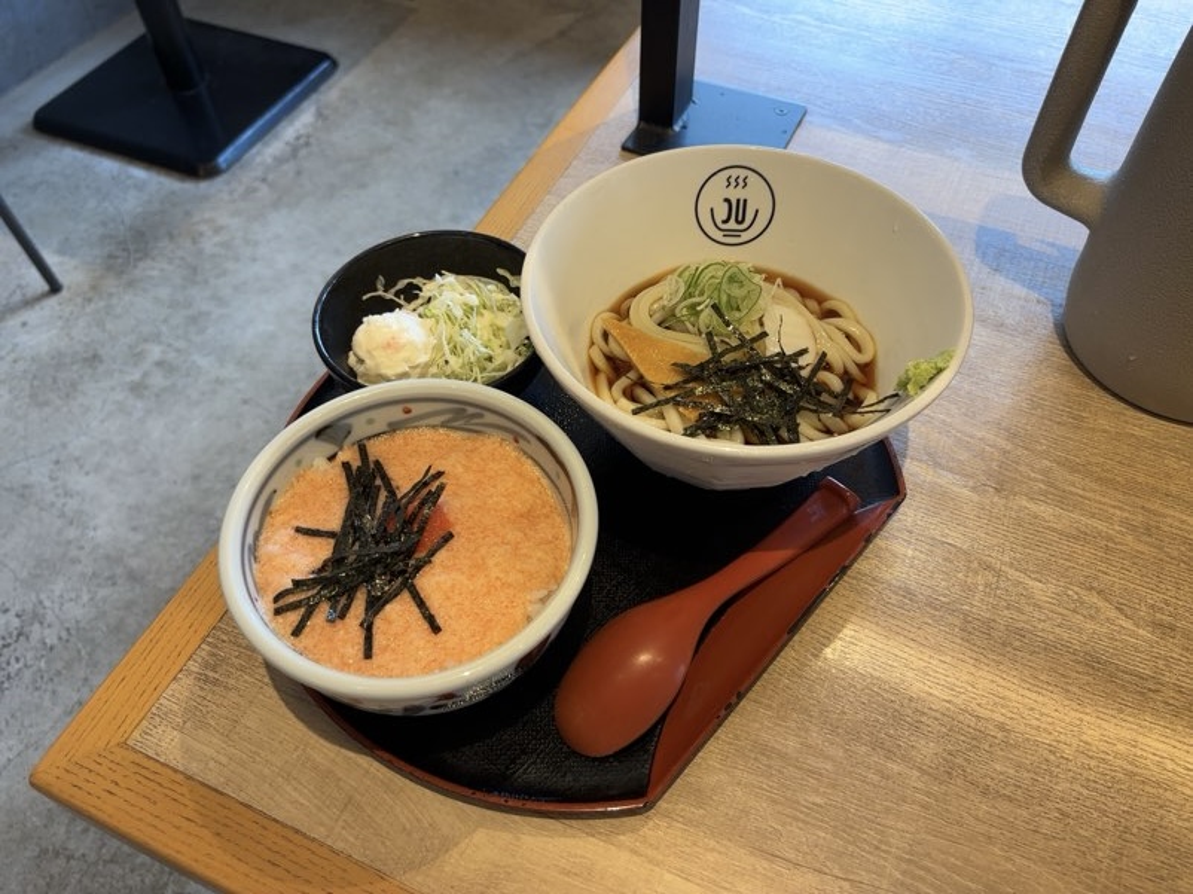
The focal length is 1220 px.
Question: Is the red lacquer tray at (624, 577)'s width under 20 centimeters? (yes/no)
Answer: no

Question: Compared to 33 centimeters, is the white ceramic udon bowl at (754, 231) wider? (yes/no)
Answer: no

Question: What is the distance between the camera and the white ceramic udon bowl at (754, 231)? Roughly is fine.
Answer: 62 centimeters

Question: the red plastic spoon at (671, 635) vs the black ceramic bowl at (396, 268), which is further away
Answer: the black ceramic bowl

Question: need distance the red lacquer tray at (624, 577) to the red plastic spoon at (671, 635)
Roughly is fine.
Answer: 5 centimeters

